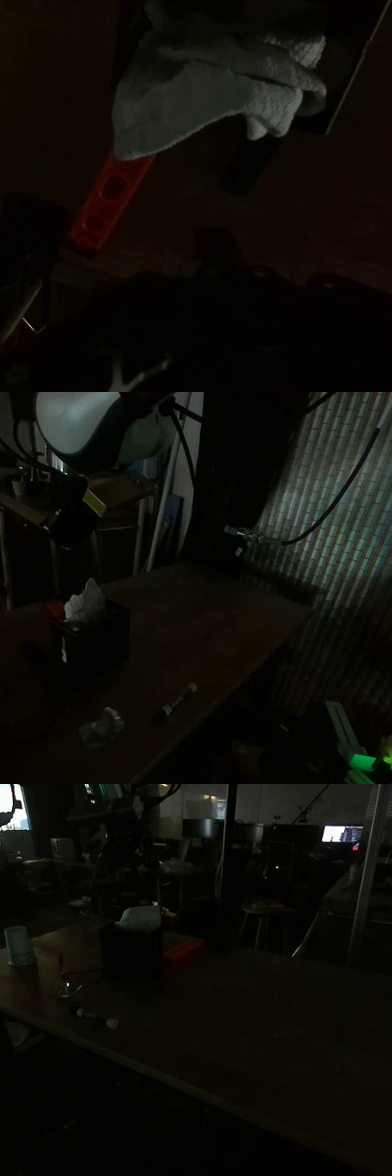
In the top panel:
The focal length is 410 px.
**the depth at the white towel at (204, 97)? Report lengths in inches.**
Close to 8.8 in.

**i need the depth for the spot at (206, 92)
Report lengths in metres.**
About 0.225 m from the camera.

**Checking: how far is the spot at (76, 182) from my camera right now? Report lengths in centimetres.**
Roughly 44.4 cm from the viewpoint.

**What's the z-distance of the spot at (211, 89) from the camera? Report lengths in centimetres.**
About 22.4 cm.

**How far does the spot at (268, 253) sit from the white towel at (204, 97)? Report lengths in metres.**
Straight line: 0.299 m.

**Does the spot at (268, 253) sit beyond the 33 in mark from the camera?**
No

